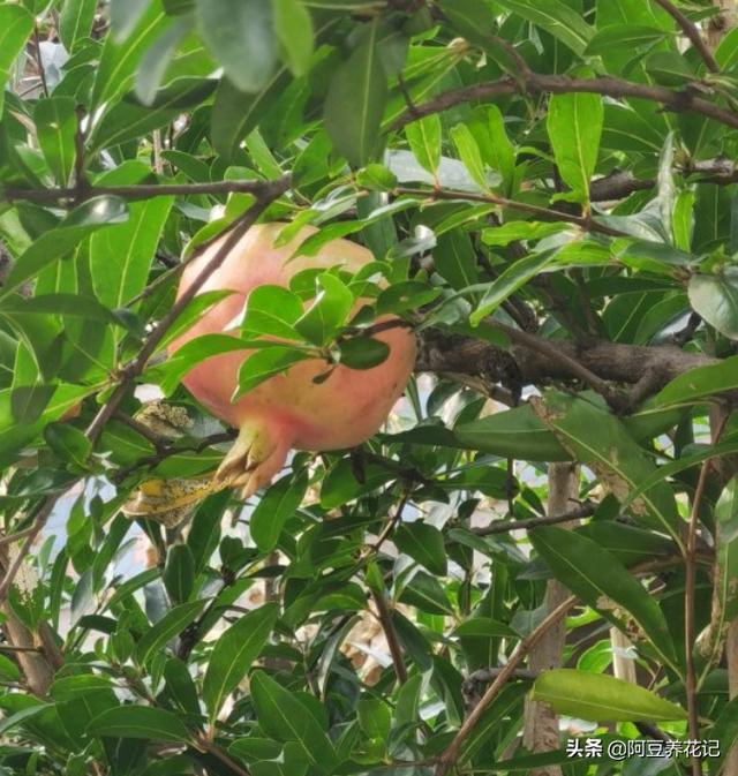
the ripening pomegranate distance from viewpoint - 67.5 cm.
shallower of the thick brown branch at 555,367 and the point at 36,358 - The point at 36,358.
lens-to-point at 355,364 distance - 67.2 cm.
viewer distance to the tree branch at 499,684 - 76.8 cm.
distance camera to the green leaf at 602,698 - 71.9 cm.
